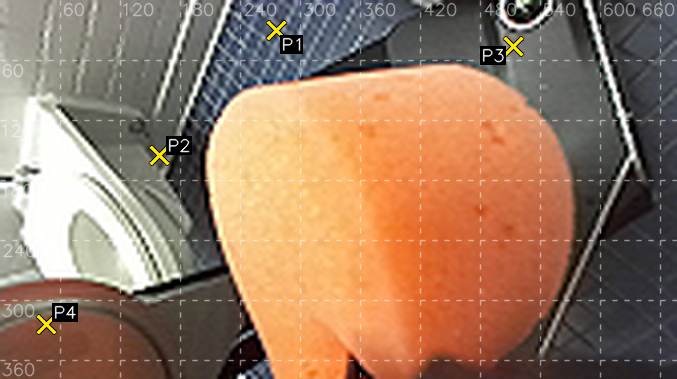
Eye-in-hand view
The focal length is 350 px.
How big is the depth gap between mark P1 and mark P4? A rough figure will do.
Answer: 31 inches.
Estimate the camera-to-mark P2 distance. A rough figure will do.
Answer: 48 inches.
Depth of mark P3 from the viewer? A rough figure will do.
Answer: 16 inches.
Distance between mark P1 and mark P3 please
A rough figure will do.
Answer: 27 inches.
